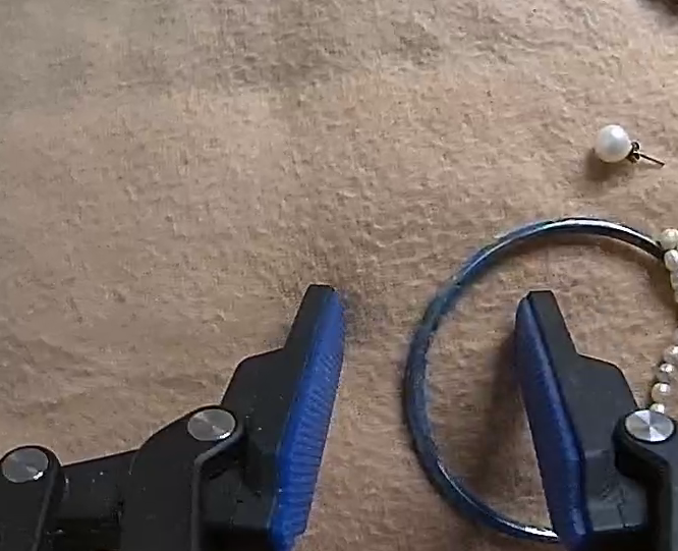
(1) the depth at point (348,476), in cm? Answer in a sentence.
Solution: The distance between the lens and point (348,476) is 12.3 cm.
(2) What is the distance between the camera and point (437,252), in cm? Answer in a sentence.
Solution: Looking through the camera, point (437,252) is about 13.0 cm away.
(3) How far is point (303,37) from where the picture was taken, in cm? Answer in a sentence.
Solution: Point (303,37) lies at roughly 13.9 cm from the camera.
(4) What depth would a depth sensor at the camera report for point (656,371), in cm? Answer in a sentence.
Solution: Point (656,371) has a depth from the camera of 12.3 cm.
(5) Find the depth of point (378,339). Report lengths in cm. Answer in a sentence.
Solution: Relative to the camera, point (378,339) sits at a depth of 12.7 cm.
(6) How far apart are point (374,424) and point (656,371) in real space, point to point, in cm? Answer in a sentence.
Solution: The actual distance between point (374,424) and point (656,371) is close to 6.1 cm.
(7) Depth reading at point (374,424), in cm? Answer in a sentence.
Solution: The photo places point (374,424) at a depth of 12.4 cm.
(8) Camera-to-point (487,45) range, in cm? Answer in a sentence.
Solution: The photo places point (487,45) at a depth of 13.7 cm.
